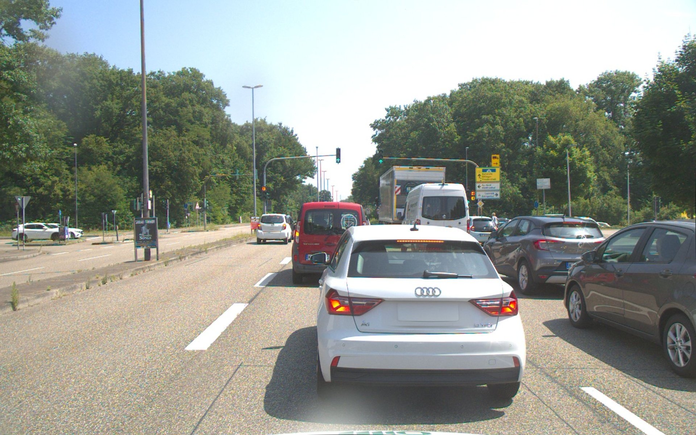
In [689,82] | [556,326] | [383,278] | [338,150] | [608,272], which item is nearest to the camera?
[383,278]

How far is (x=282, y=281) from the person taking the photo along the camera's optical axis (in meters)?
13.4

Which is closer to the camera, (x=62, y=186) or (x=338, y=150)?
(x=338, y=150)

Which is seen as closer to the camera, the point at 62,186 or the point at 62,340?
the point at 62,340

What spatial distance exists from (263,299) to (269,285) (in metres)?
2.10

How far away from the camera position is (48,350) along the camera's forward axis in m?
6.50

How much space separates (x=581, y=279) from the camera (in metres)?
8.44

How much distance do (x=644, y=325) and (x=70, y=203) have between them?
7807 centimetres

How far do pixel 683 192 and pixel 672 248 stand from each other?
813 inches

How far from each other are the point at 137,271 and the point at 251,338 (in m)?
8.08

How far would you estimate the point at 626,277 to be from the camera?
7083 millimetres

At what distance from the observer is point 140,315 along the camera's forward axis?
8.80 meters

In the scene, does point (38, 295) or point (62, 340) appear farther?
point (38, 295)

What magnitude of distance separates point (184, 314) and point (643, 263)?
639cm

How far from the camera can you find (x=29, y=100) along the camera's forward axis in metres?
35.7

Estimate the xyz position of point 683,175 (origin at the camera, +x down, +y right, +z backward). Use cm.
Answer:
(-156, 1394, -2473)

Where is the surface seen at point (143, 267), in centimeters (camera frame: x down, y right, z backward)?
(132, -547, -1522)

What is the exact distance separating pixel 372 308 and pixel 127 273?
35.5ft

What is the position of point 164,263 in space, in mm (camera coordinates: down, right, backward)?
(1348, -5440, -16832)

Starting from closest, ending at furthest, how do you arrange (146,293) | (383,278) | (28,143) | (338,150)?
1. (383,278)
2. (146,293)
3. (28,143)
4. (338,150)

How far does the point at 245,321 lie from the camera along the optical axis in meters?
8.38

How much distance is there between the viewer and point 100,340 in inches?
276

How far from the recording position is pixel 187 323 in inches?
323
